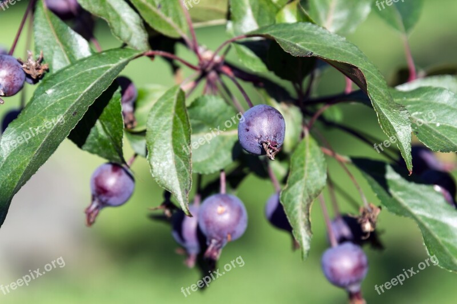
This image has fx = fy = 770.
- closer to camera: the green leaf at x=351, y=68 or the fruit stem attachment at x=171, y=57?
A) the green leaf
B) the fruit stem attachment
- A)
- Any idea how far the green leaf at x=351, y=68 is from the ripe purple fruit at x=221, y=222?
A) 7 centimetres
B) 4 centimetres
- A)
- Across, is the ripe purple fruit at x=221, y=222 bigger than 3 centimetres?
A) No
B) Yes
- A)
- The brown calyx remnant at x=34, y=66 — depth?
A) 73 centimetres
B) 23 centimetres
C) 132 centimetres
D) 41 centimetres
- B)
